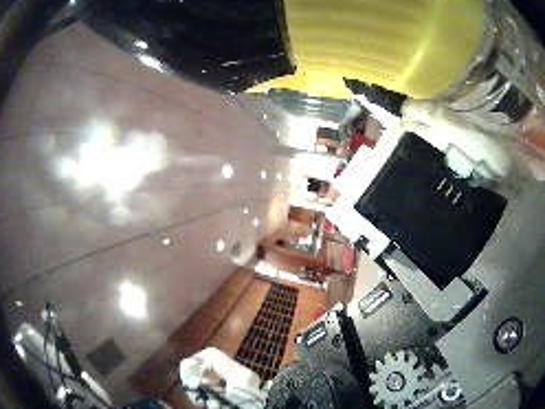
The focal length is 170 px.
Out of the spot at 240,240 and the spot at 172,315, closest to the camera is the spot at 172,315.
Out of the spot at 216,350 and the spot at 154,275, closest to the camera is the spot at 216,350.
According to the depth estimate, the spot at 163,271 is 236 cm from the camera.
